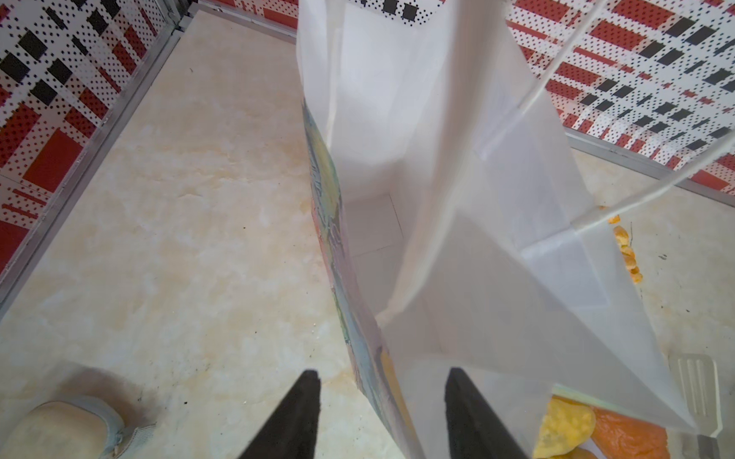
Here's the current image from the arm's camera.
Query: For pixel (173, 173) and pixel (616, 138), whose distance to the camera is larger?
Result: Pixel (616, 138)
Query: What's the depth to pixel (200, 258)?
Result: 34.5 centimetres
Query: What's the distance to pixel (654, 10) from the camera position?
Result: 32.9 centimetres
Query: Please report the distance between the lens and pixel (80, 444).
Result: 25.3 centimetres
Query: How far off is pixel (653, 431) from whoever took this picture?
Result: 31.4 centimetres
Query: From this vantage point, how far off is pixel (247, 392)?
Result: 31.5 centimetres
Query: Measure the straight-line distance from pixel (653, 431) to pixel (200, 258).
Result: 55.8 centimetres
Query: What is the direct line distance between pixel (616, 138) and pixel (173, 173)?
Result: 72.6 centimetres
